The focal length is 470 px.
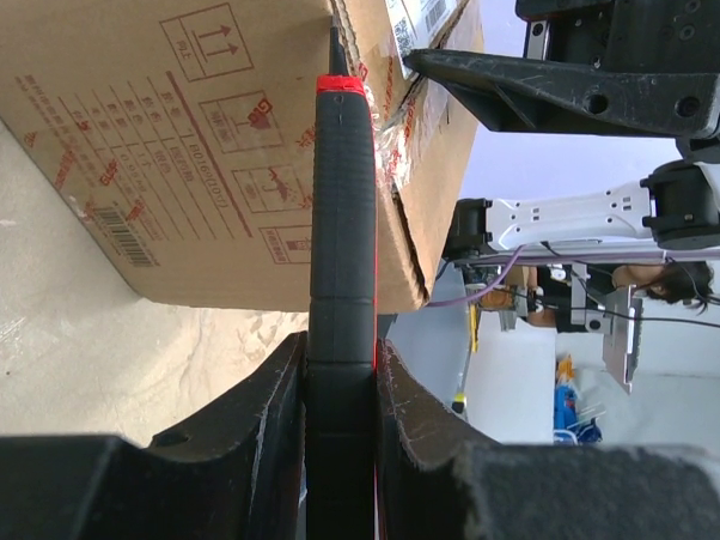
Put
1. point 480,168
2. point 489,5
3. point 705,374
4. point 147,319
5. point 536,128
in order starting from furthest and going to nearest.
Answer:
point 705,374 > point 480,168 > point 489,5 > point 147,319 > point 536,128

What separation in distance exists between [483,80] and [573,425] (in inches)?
121.56

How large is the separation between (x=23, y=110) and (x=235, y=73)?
120 millimetres

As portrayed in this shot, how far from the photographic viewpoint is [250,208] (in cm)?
21.1

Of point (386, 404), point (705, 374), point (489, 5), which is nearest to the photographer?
point (386, 404)

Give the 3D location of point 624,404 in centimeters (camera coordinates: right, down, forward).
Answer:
(169.7, 85.8, 293.6)

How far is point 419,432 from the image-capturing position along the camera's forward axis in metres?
0.075

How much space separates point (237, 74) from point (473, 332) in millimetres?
1121

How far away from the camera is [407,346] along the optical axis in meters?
0.754

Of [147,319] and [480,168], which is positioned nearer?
[147,319]

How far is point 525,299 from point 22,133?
5.000 feet

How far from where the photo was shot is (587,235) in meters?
0.574

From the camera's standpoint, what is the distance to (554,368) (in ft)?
9.660

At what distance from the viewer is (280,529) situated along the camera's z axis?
0.092 m

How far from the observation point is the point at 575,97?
193 millimetres

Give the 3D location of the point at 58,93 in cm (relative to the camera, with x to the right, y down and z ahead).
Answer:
(-13.1, -7.7, 20.2)

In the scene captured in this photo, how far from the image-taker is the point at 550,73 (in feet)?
0.630

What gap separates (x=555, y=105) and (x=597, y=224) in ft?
1.261

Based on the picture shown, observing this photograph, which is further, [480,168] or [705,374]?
[705,374]

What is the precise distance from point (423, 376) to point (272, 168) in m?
0.701

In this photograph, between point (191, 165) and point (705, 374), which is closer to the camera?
point (191, 165)

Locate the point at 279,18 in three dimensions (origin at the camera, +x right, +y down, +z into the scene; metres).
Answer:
(-0.026, -0.082, 0.151)

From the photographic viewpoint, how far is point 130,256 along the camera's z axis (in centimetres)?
26.6
